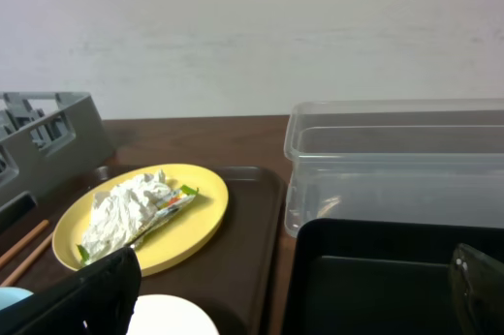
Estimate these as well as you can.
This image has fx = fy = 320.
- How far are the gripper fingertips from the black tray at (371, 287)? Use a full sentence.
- The separation between the fingertips and the black tray at (371, 287) measures 21.0 centimeters.
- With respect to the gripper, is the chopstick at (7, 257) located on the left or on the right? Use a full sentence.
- In the photo, the chopstick at (7, 257) is found to the left of the gripper.
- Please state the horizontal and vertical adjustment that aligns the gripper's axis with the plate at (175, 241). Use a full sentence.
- It's 11.9 centimeters to the left and 14.4 centimeters down in the gripper's frame.
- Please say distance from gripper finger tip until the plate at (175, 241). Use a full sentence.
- The gap from the gripper tips to the plate at (175, 241) is around 26.8 centimeters.
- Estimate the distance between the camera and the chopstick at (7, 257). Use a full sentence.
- The chopstick at (7, 257) has a depth from the camera of 32.1 centimeters.
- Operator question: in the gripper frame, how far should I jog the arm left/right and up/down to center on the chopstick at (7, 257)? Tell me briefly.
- Shift 29.0 centimeters to the left and 15.4 centimeters down.
